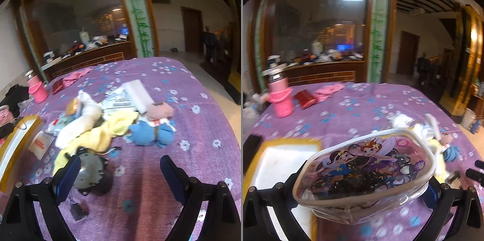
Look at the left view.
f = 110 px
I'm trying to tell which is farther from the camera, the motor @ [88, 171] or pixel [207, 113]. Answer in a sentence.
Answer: Between the motor @ [88, 171] and pixel [207, 113], the greater distance from the camera belongs to pixel [207, 113].
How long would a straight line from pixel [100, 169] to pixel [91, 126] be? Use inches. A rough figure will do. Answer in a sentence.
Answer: The real-world distance between pixel [100, 169] and pixel [91, 126] is approximately 3 inches.
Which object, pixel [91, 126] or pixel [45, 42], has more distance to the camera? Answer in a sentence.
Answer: Of pixel [91, 126] and pixel [45, 42], the more distant from the viewpoint is pixel [45, 42].
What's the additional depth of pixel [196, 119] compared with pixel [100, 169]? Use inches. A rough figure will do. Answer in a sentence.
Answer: The front-to-back separation from pixel [100, 169] back to pixel [196, 119] is 3 inches.
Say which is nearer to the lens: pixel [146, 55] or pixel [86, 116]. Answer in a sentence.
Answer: When pixel [146, 55] and pixel [86, 116] are compared by distance to the camera, the closer is pixel [86, 116].
